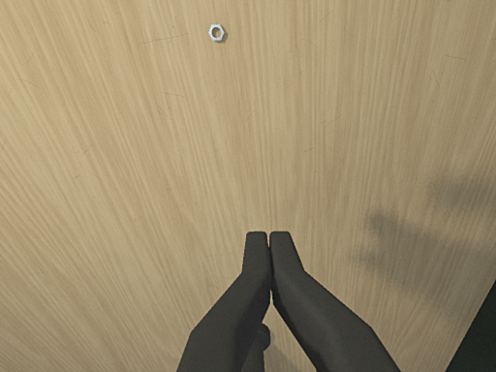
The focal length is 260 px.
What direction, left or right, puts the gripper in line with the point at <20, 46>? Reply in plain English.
From the hand's current position, the point at <20, 46> is to the left.

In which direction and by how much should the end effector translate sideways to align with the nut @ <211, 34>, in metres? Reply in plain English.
Compared with the fingertips, the nut @ <211, 34> sits off to the side by 0.039 m left.

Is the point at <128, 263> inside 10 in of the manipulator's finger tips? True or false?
False

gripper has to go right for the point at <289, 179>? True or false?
True

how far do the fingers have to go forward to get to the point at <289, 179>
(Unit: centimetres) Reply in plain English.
The remaining forward travel before the fingers are even with the point at <289, 179> is 21.2 cm.

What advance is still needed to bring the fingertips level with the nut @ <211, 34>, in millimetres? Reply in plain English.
Moving straight along its axis, the tool tip reaches the level of the nut @ <211, 34> after 198 mm.

